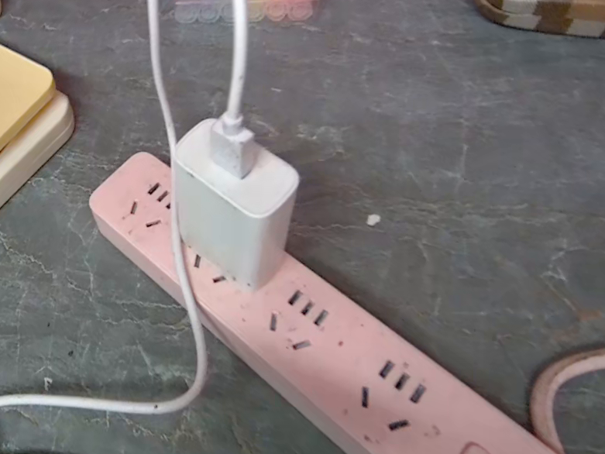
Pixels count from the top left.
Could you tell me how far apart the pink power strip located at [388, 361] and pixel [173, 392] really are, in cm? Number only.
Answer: 9.1
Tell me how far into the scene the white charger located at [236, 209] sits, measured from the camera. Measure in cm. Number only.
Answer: 19.1
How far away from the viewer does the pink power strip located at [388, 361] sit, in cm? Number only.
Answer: 23.2
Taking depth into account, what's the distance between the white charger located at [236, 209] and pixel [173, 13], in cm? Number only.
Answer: 23.1
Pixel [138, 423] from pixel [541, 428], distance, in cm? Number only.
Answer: 16.2
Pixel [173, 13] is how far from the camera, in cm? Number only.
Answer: 36.4
